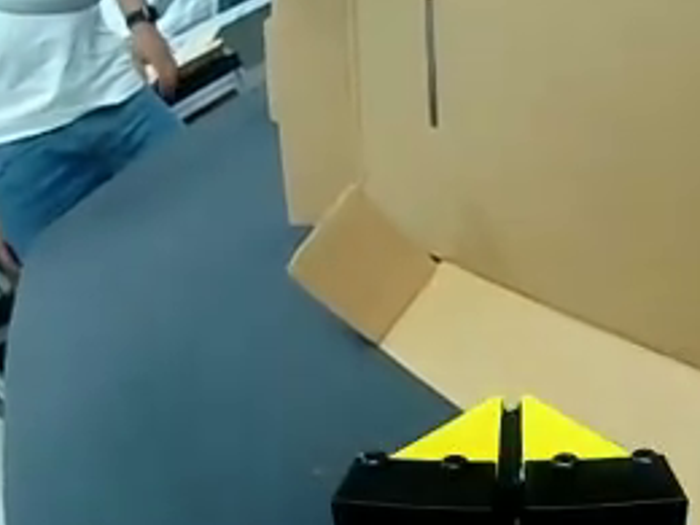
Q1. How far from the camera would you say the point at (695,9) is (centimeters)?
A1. 9.1

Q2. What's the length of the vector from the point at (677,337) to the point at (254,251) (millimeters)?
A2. 214

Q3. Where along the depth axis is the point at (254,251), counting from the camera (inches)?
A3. 11.5

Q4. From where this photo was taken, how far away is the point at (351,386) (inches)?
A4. 7.2

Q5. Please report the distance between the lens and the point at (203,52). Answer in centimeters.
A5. 123.8

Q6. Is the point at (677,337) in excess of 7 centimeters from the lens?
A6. yes

